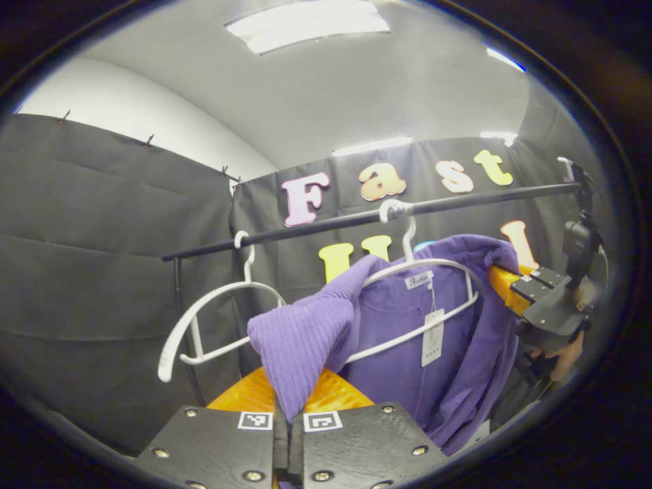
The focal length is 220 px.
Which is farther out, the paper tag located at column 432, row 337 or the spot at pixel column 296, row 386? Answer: The paper tag located at column 432, row 337 is more distant.
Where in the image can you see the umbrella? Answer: I can't spot any umbrella.
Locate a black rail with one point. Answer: column 324, row 227
